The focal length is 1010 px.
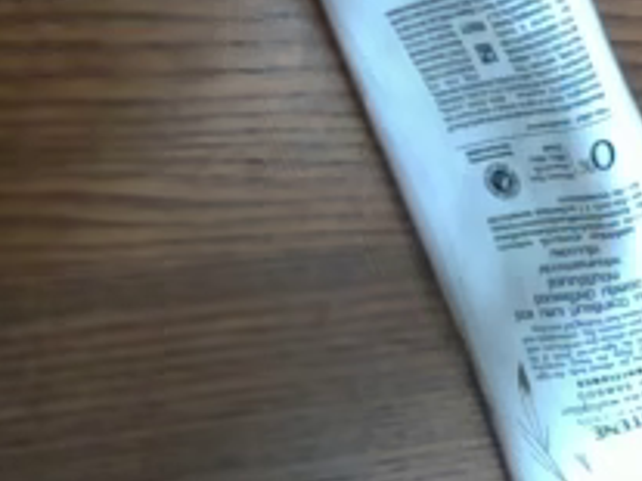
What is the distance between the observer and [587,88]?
191 mm

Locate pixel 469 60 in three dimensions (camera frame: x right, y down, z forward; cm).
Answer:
(2.9, -3.5, 19.5)

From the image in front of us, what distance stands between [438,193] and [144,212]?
0.063 m

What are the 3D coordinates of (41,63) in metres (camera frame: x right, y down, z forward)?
(-0.054, -0.036, 0.222)

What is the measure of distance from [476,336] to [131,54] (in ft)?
0.311

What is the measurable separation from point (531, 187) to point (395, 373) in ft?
0.206

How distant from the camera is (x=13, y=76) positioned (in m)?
0.222

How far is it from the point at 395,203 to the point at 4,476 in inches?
4.04

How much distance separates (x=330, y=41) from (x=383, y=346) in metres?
0.071

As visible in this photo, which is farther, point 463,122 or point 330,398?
point 330,398

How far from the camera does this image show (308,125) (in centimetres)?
22.9

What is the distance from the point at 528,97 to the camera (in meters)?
0.194

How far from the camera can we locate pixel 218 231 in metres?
0.232

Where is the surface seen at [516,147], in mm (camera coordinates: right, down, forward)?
(40, -19, 201)

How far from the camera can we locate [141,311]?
0.234 m

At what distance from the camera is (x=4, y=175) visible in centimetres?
22.6

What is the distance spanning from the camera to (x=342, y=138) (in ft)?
0.756

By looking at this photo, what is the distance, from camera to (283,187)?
0.760 feet

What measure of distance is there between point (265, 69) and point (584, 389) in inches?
3.87
